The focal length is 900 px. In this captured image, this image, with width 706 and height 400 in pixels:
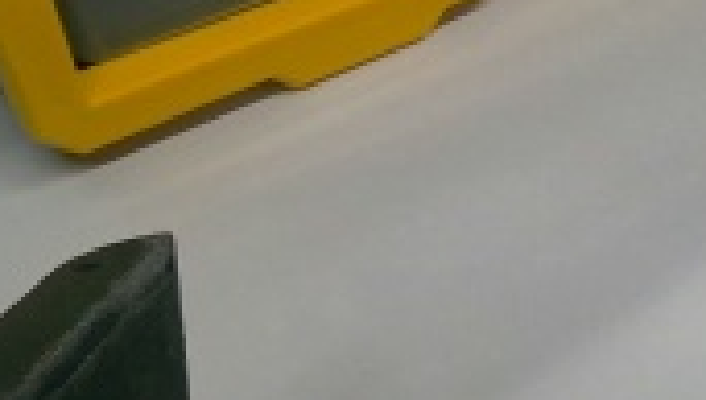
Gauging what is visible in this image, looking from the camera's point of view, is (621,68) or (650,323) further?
(621,68)

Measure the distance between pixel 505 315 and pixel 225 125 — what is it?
0.108 metres

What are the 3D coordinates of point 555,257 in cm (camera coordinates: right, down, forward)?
(5.4, 1.5, 23.4)

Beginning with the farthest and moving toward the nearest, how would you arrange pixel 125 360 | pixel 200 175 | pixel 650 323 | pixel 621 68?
pixel 621 68 > pixel 200 175 > pixel 650 323 > pixel 125 360

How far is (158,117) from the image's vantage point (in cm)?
26.4

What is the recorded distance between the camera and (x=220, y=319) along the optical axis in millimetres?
227

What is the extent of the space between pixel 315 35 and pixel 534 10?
0.086 m

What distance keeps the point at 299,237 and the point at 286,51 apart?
0.203 ft

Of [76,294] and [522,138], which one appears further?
[522,138]

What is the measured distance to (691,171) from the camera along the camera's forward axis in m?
0.255

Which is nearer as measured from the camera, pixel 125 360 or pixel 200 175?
pixel 125 360

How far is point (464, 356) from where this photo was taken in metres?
0.215

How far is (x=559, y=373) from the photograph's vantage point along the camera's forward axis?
0.688ft

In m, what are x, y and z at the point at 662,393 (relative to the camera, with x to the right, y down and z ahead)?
(0.073, 0.046, 0.203)

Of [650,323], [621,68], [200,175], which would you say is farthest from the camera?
[621,68]

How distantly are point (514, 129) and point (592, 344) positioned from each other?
3.17 inches

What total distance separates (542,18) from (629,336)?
0.445 feet

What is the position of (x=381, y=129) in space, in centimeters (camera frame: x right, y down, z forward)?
(1.0, -2.1, 27.4)

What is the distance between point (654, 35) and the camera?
0.301 metres

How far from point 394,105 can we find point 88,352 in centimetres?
21.0

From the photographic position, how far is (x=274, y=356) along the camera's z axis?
0.716 feet

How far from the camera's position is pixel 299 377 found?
213mm

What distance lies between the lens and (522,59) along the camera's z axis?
29.4 centimetres
